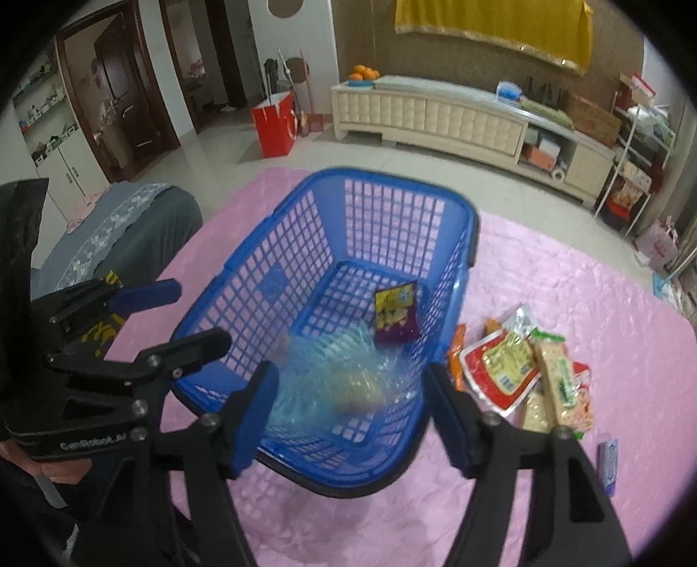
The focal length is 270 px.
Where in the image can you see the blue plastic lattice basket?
(240, 382)

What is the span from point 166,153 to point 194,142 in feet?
1.278

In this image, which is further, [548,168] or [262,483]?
[548,168]

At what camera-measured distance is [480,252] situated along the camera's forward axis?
1.150 ft

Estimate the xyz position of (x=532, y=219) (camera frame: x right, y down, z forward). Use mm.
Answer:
(871, -366, 1020)

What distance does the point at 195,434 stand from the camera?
0.064 meters

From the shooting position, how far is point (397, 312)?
28.7 centimetres

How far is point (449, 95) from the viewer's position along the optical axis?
1.026m

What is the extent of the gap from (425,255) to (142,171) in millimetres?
3044

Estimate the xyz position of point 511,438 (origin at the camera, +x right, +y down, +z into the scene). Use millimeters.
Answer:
(48, 42, 61)

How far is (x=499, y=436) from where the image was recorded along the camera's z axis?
0.062 m

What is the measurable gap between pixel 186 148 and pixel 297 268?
2.703m

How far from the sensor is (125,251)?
47.8cm

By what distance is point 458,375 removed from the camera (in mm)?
234

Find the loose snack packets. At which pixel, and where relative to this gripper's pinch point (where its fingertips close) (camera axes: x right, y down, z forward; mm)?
[522,374], offset (189, 49, 109)

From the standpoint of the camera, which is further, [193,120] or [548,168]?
[193,120]

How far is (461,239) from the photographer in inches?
8.48

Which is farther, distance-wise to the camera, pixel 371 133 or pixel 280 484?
pixel 371 133

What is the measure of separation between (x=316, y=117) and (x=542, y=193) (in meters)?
1.657
